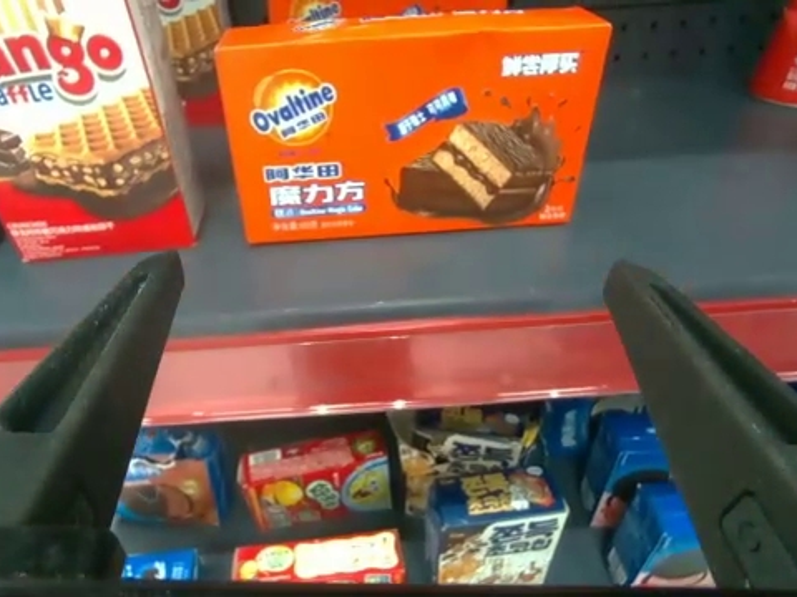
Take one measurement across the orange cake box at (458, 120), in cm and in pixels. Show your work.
Physical span ≈ 17.2 cm
Endpoints: (230, 136), (592, 112)
Span in pixels = √((592 − 230)² + (136 − 112)²) = 363 px
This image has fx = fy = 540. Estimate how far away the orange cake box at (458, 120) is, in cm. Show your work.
Depth = focal length × physical span ÷ span in pixels = 540 × 17.2 ÷ 363 = 25.6 cm
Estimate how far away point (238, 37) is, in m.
0.24
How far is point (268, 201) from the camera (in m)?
0.28
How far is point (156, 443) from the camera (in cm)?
56.0
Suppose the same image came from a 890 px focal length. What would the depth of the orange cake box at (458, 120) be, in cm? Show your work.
Depth = focal length × physical span ÷ span in pixels = 890 × 17.2 ÷ 363 = 42.2 cm
